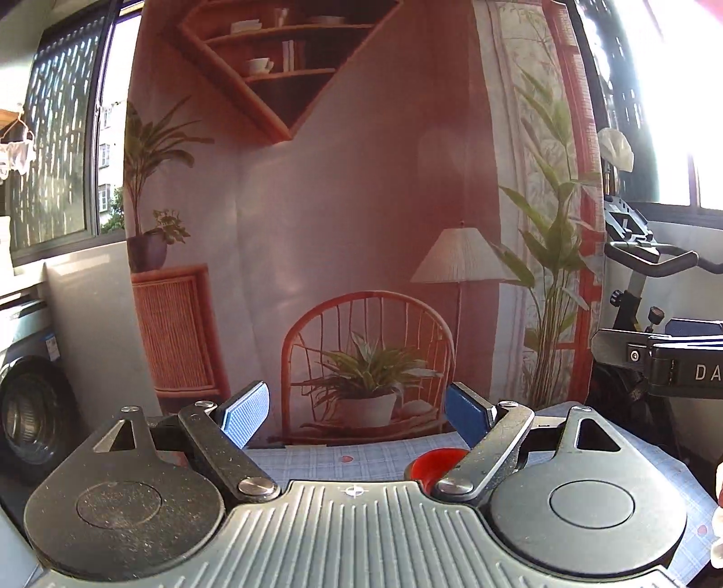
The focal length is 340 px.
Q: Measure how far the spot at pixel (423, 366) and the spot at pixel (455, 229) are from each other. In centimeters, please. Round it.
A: The Euclidean distance from the spot at pixel (423, 366) to the spot at pixel (455, 229) measures 31 centimeters.
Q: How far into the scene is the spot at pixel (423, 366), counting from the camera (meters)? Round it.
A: From the viewpoint of this photo, the spot at pixel (423, 366) is 0.75 meters away.
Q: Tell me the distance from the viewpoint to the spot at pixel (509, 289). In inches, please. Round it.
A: In this image, the depth of the spot at pixel (509, 289) is roughly 29 inches.
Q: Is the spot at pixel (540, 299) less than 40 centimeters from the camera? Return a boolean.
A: false
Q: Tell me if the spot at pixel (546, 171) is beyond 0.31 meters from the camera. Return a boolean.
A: true
